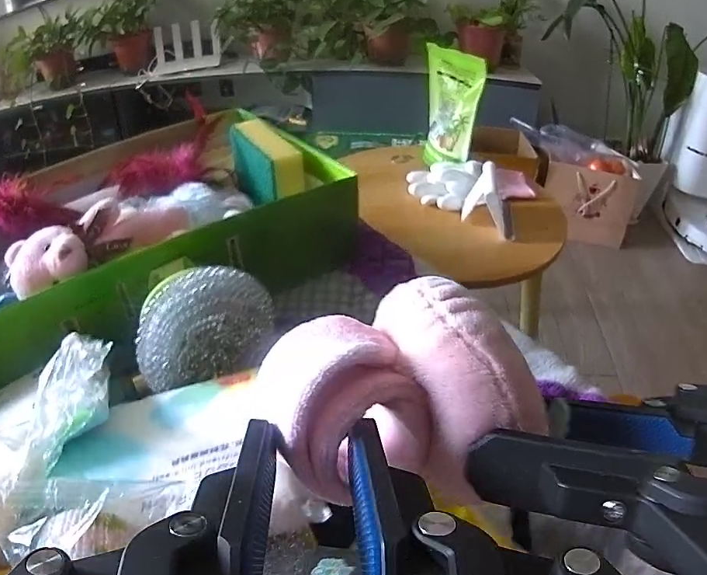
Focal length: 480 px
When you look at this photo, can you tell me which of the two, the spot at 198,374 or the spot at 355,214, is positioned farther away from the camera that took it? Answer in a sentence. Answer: Comparing the spot at 198,374 with the spot at 355,214, the object at greater depth is the spot at 355,214.
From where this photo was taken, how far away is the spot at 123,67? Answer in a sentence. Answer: From where the picture was taken, the spot at 123,67 is about 138.4 centimetres away.
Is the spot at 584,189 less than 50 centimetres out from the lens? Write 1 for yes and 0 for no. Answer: 0
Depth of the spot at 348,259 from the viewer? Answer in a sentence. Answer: In this image, the depth of the spot at 348,259 is roughly 34.6 centimetres.
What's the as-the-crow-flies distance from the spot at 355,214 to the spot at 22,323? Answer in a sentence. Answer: A straight line from the spot at 355,214 to the spot at 22,323 would be 22.5 centimetres long.
